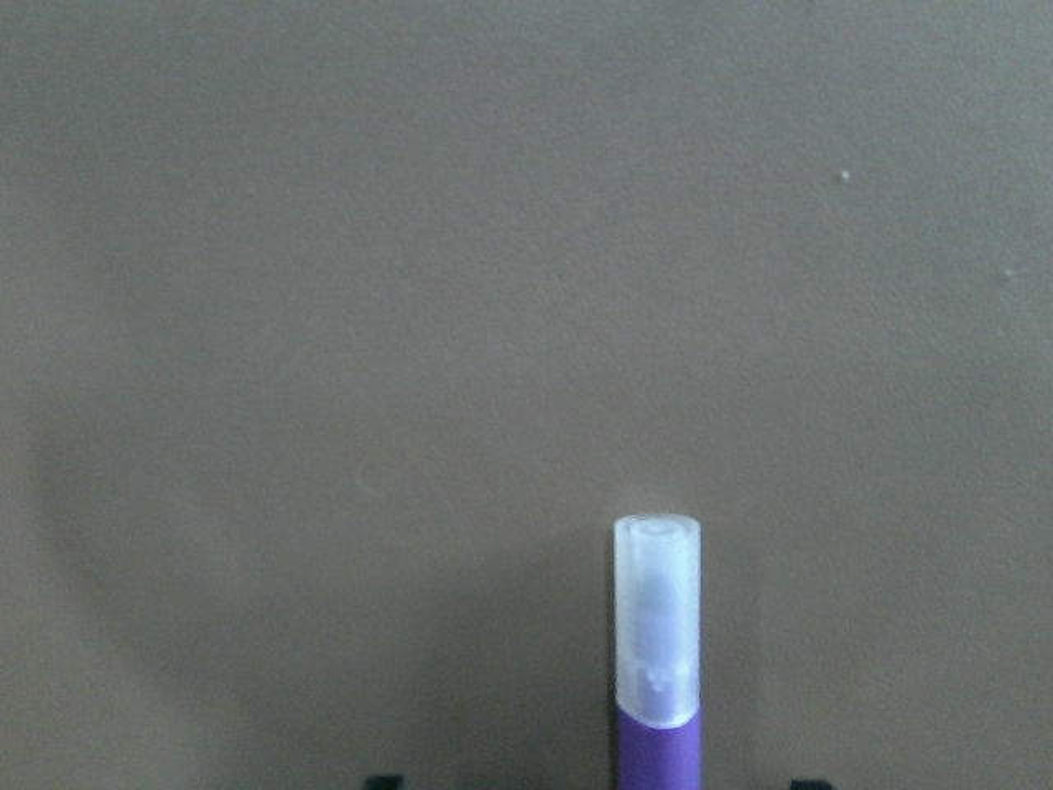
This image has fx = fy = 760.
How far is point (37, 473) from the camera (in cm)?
14.6
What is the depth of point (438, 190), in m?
0.137
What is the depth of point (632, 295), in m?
0.140
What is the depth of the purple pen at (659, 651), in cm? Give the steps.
Real size ≈ 1.5 cm
Endpoints: (615, 652), (699, 651)
Size in pixels = √((699 - 615)² + (652 - 651)²) = 84 px
Depth = focal length × real size / size in pixels = 760 × 1.5 / 84 = 13.6 cm
